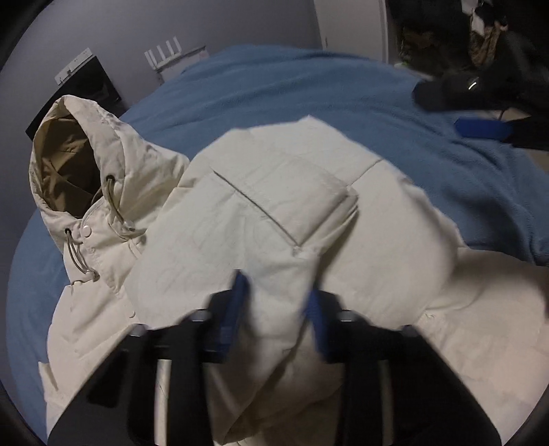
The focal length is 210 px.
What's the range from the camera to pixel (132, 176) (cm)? Roughly 18.1 centimetres
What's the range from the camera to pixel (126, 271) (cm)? Roughly 18.8 centimetres
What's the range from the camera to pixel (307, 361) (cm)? Roughly 10.1 centimetres
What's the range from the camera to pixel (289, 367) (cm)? Roughly 10.0 centimetres
